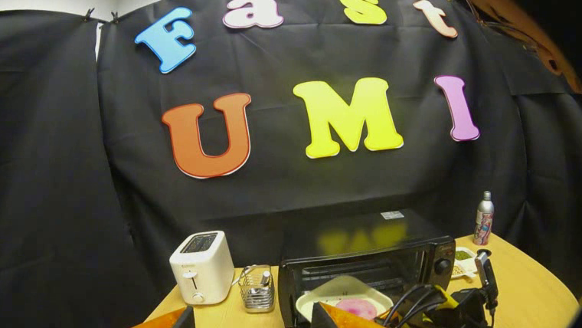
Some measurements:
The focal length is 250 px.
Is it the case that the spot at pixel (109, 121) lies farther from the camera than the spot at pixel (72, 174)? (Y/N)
Y

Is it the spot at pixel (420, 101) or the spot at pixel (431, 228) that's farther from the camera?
The spot at pixel (420, 101) is the farther one.

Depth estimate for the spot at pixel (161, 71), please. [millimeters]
761 mm or so.

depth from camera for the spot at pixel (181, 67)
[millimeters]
Maybe 766 mm.

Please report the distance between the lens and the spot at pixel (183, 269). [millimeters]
It's roughly 457 mm from the lens.

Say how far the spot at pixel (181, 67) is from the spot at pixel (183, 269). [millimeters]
approx 761 mm

